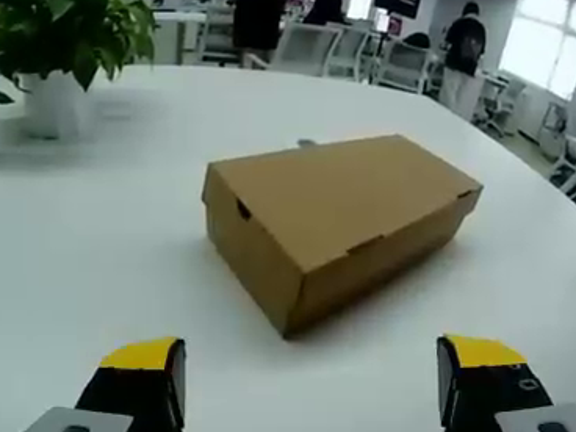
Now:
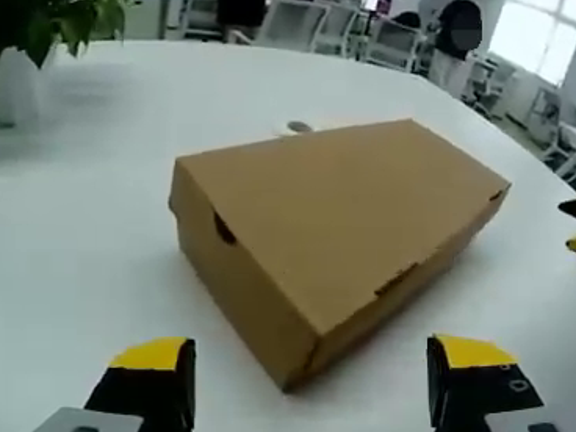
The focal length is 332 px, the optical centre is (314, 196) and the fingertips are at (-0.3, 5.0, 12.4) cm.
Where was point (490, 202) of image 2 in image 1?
[459, 199]
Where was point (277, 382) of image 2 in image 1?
[279, 330]
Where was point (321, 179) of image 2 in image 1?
[317, 178]
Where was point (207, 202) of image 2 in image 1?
[231, 192]
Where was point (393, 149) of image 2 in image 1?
[381, 157]
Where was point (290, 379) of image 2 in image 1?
[289, 324]
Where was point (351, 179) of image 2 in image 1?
[340, 178]
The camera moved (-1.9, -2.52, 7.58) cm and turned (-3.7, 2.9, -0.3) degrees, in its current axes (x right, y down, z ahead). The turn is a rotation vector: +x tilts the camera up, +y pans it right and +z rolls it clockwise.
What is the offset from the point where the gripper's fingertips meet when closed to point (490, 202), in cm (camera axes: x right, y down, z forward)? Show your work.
In image 1: (459, 199)
Lens distortion: too large to triangulate
Depth ≈ 27.0 cm
Right of the camera ≈ 16.0 cm
Down from the camera ≈ 0.6 cm
From the fingertips = (right, down, depth) - fingertips = (16.0, 0.6, 27.0) - (-0.3, 5.0, 12.4) = (16.3, -4.4, 14.6) cm
Between the fingers? no
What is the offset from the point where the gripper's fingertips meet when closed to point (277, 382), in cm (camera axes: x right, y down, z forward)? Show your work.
In image 1: (279, 330)
Lens distortion: too large to triangulate
Depth ≈ 18.9 cm
Right of the camera ≈ -2.3 cm
Down from the camera ≈ 12.0 cm
From the fingertips = (right, down, depth) - fingertips = (-2.3, 12.0, 18.9) - (-0.3, 5.0, 12.4) = (-2.0, 7.0, 6.5) cm
Between the fingers? no
